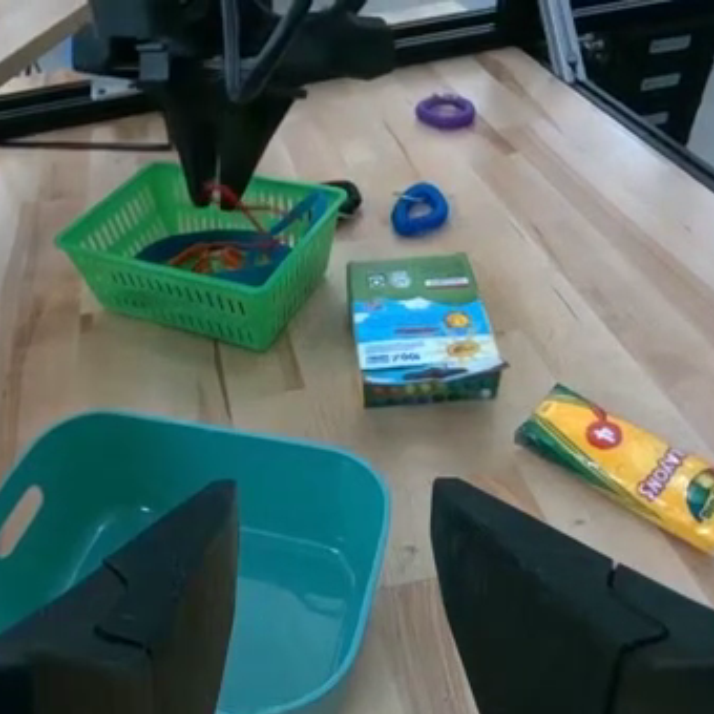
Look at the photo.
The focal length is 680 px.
> The crayon box or the yellow crayon packet at (656, 479): which one is farther away from the camera?
crayon box
> Measured side to side, is the crayon box larger than 200 mm? Return a boolean.
False
> Please compute the straight-line distance between the teal bin at (114, 465) and the crayon box at (427, 349). Answer in mm.
167
> the depth at the teal bin at (114, 465) (mm)?
308
